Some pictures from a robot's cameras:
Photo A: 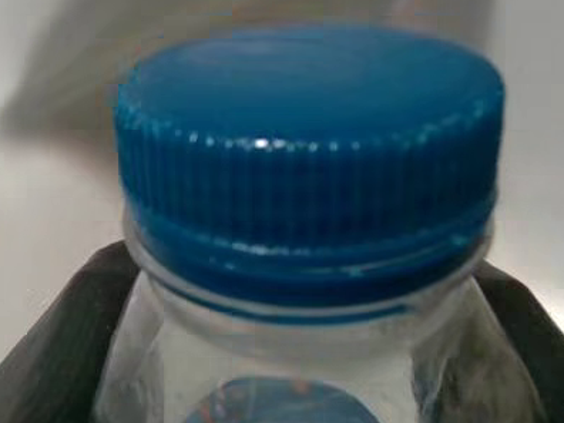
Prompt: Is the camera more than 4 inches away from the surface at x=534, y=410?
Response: no

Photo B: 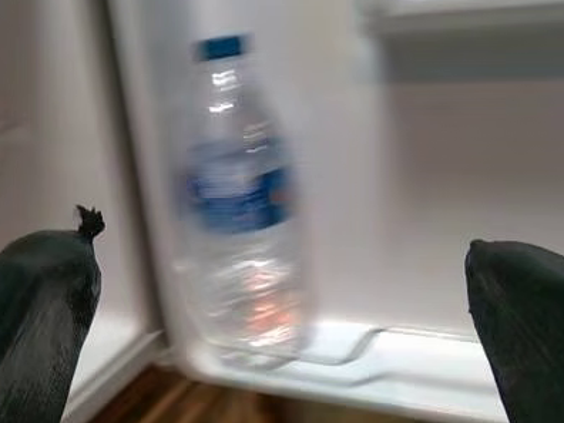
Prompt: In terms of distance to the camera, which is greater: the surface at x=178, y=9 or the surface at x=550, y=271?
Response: Probably the surface at x=178, y=9.

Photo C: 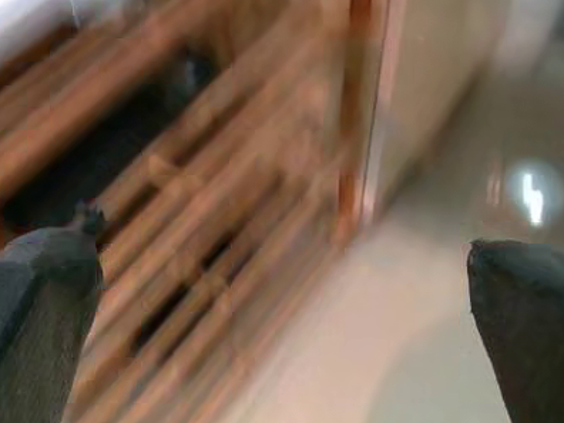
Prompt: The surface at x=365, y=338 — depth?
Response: It's about 33.9 inches away.

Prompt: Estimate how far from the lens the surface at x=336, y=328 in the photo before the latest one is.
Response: 15.8 inches.

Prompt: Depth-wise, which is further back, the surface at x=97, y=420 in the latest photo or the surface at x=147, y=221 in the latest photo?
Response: The surface at x=97, y=420 in the latest photo sits farther back.

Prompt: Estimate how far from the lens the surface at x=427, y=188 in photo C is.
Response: About 38.4 inches from the camera.

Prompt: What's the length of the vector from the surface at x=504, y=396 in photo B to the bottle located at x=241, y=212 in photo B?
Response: They're about 11.2 inches apart.

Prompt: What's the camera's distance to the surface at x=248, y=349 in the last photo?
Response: Close to 33.7 inches.

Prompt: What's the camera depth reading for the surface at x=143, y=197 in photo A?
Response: Roughly 2.4 inches from the viewpoint.

